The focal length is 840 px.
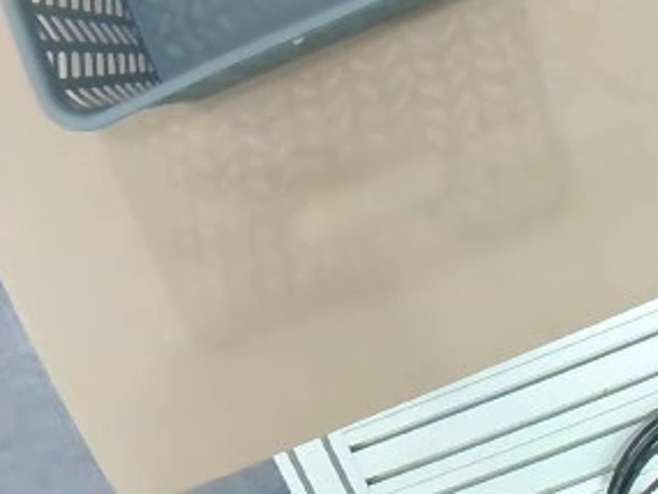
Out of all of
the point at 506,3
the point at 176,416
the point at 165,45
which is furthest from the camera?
the point at 176,416

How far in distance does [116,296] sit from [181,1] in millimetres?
171

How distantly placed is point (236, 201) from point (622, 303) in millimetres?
218

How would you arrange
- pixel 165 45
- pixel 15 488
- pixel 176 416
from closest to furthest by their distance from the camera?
pixel 165 45, pixel 176 416, pixel 15 488

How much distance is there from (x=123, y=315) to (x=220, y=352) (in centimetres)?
6.2

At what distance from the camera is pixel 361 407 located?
46.5 centimetres

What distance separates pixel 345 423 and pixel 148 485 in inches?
5.22

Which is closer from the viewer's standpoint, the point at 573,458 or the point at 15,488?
the point at 573,458

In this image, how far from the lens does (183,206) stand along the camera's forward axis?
46.2 cm

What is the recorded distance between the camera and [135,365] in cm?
48.2

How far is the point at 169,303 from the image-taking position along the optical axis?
1.551ft

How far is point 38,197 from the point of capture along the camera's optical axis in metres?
0.47

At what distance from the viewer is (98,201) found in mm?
470

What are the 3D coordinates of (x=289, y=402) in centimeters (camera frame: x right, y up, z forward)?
(-2.3, -8.8, 47.1)

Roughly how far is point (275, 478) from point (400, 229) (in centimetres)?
109.4

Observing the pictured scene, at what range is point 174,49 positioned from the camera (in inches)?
17.58

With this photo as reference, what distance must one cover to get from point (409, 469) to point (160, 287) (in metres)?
0.26

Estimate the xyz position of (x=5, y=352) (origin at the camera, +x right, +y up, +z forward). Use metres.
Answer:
(-0.612, -0.185, 1.489)

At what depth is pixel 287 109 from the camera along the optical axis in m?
0.45

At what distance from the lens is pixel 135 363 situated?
0.48 m

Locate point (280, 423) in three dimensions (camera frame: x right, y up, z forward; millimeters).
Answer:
(-29, -101, 474)

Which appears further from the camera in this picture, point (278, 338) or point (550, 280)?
point (278, 338)

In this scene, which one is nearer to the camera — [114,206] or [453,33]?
[453,33]
